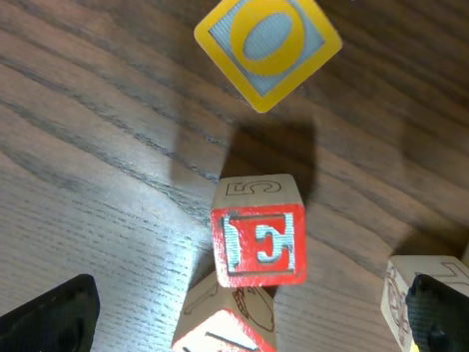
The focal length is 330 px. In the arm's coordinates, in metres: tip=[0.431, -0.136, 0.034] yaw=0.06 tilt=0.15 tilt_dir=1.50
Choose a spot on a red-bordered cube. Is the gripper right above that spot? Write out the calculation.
Red-bordered cube: pixel (257, 215)
Spot straight below the gripper: (246, 269)
Error right in the image ≈ 0.004 m
Error up in the image ≈ 0.020 m
Image right, in the arm's axes = (cos(yaw), sin(yaw)) = (cos(0.06), sin(0.06)) = (0.998, 0.060)
Image up, in the arm's axes = (-sin(yaw), cos(yaw)) = (-0.060, 0.998)
Move = error right × image right + error up × image up = 0.004 × (0.998, 0.060) + 0.020 × (-0.060, 0.998) = (0.003, 0.020) m
Target = tip + move = (0.431, -0.136) + (0.003, 0.020) = (0.434, -0.116) m
Length of the move = √(0.003² + 0.020²) = 0.02022 m
Lined up (within 0.02 m)? 0.02022 ≥ 0.02, so no
